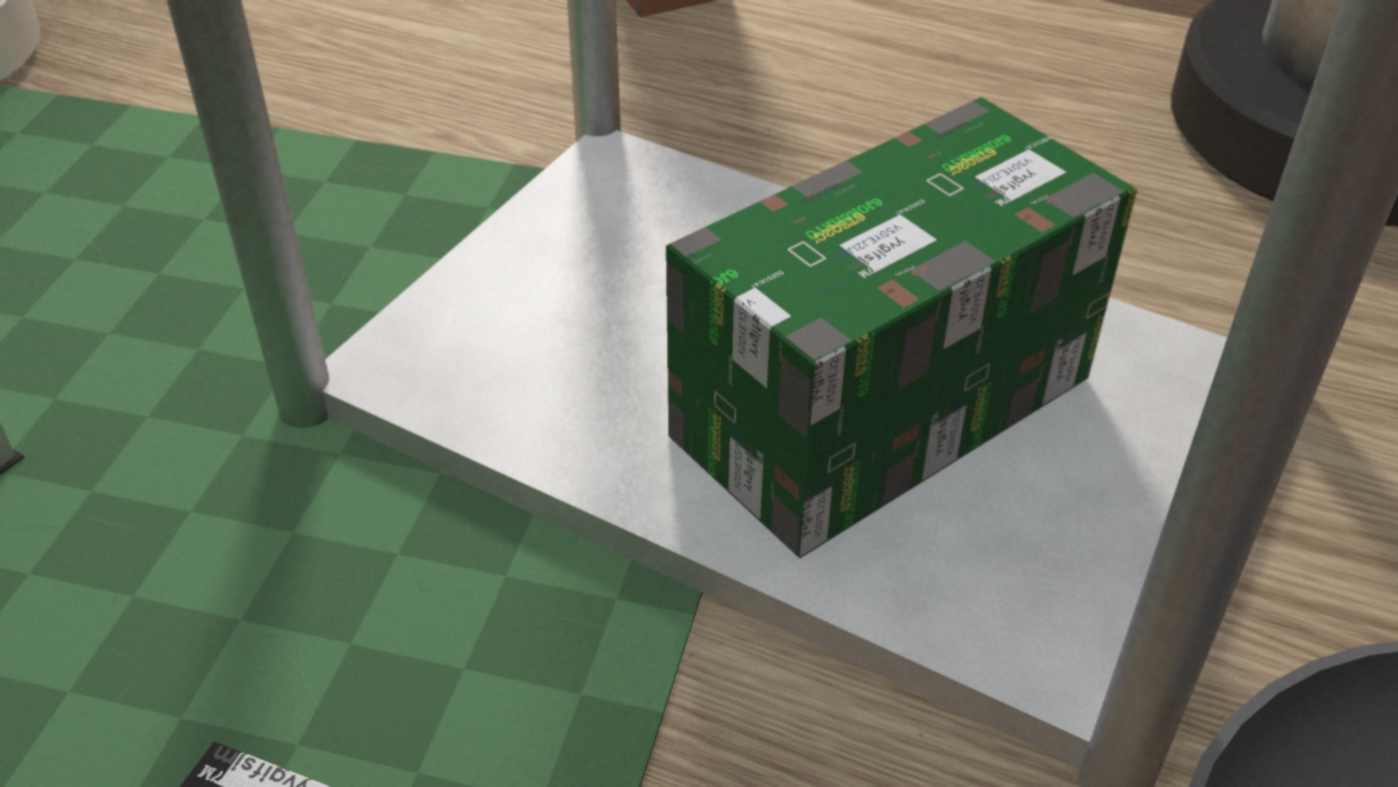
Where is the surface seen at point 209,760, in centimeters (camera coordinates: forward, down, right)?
(33.1, 8.4, -11.2)

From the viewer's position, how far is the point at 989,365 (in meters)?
0.414

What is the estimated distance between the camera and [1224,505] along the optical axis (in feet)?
0.935

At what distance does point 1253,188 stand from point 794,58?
0.652 ft

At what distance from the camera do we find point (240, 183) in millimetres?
397

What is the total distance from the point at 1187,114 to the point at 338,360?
0.344m

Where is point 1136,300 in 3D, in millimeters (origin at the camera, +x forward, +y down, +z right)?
(514, -33, 155)

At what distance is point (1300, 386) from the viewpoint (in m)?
0.262

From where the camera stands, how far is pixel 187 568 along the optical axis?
42.0 cm

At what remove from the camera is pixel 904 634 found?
15.32 inches

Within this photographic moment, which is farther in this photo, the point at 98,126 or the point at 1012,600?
the point at 98,126

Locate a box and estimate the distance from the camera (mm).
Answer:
(888,317), 369 mm

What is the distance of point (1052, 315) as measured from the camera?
0.421 meters

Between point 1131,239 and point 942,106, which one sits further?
point 942,106

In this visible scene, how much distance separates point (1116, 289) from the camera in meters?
0.518

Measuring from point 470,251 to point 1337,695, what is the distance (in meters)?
0.308

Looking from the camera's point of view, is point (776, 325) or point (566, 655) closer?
point (776, 325)

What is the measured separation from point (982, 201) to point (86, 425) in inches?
11.31
